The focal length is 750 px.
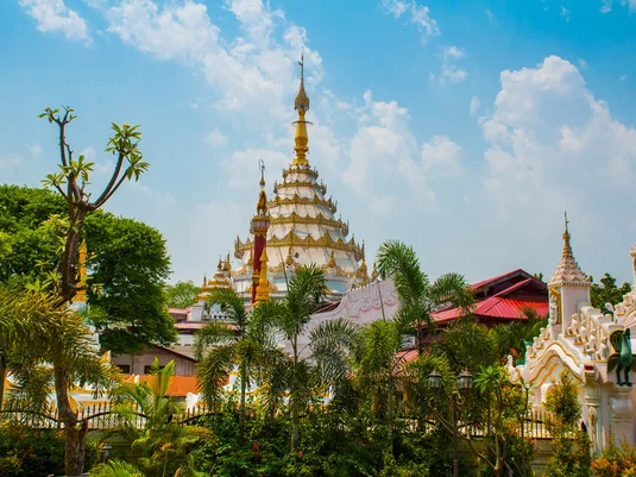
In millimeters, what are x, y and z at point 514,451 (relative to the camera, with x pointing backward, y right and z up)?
(-16258, 4216, -4576)

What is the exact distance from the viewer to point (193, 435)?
14.1 metres

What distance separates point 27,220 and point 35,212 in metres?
0.54

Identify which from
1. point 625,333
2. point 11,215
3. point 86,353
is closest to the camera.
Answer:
point 86,353

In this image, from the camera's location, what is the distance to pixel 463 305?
17743 mm

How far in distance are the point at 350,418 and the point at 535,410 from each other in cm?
490

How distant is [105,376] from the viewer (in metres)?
13.5

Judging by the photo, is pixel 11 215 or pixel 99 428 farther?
pixel 11 215

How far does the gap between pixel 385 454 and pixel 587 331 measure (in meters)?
5.34

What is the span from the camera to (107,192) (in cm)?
1276

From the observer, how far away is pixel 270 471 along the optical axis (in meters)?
15.2

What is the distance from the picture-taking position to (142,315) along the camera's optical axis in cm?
3478

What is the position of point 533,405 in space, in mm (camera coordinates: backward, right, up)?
(-18828, 5354, -4143)

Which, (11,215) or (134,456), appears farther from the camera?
(11,215)

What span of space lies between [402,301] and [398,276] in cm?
64

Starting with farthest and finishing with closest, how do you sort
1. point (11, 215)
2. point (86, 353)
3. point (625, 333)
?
1. point (11, 215)
2. point (625, 333)
3. point (86, 353)

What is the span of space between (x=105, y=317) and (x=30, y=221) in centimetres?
563

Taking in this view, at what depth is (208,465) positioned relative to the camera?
595 inches

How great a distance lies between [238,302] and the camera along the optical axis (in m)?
16.7

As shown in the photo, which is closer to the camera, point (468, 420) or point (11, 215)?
point (468, 420)

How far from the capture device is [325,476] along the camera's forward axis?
15.5 m

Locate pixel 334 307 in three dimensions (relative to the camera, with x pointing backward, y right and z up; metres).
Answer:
(-36.34, 0.80, -3.33)

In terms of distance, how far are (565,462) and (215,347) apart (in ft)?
25.3
